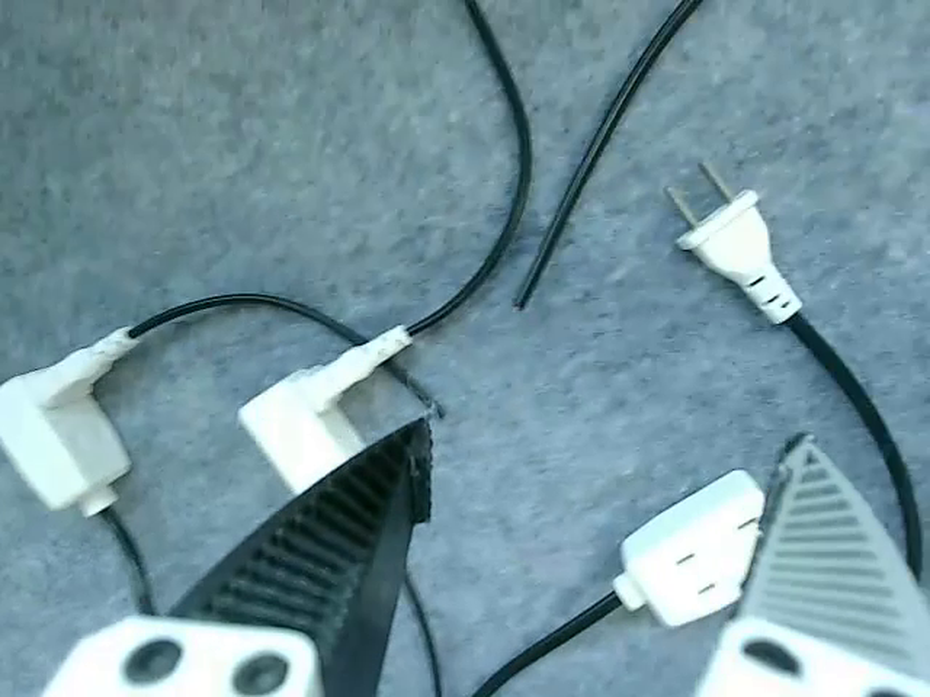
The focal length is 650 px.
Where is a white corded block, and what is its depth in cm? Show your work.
Pixel: (60, 439)
Edge pixels: (59, 508), (69, 356)
Size in the image = sqrt((69 - 59)^2 + (508 - 356)^2) = 152 px
Actual size ≈ 5.6 cm
Depth = focal length * actual size / size in the image = 650 * 5.6 / 152 = 23.9 cm
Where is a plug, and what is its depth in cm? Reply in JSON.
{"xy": [728, 240], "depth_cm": 19.4}
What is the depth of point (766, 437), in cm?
21.2
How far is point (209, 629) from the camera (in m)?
0.077
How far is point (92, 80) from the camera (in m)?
0.227
